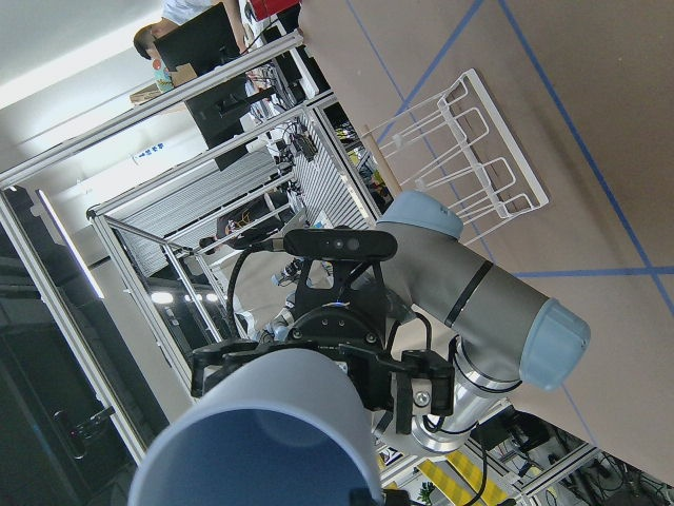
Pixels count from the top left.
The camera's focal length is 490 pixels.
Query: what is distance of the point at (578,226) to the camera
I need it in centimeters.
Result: 67.3 cm
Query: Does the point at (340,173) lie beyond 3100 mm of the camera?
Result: No
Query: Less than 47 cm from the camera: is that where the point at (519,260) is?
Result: No
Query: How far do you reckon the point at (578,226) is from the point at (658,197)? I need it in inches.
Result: 6.1 in
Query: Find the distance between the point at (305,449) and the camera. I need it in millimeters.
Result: 242 mm
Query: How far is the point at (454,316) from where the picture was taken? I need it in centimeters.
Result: 45.8 cm
